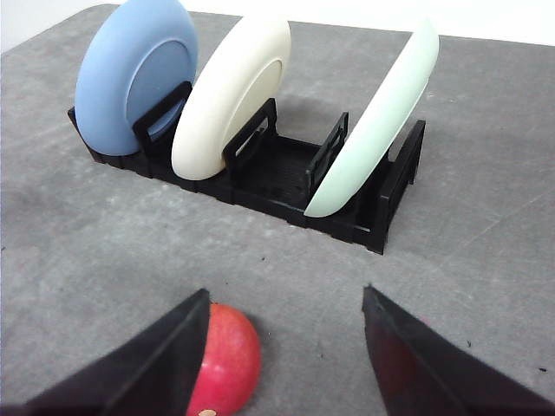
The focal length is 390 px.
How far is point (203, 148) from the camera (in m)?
0.358
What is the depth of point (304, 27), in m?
0.733
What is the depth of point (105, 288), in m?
0.389
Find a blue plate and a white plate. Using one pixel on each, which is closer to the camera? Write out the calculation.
Blue plate: pixel (143, 51), depth ≈ 39.1 cm
White plate: pixel (241, 75), depth ≈ 32.6 cm
Comparison: 32.6 < 39.1
Closer to the camera: white plate
